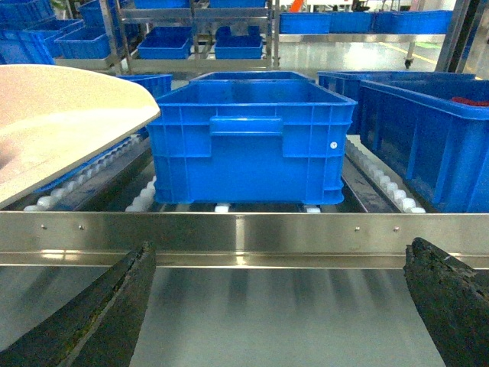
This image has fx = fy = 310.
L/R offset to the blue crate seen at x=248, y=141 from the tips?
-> Left: 16 mm
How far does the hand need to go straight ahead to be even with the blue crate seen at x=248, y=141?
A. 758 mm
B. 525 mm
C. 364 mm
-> C
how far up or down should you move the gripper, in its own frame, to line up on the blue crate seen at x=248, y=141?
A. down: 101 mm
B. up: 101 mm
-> A
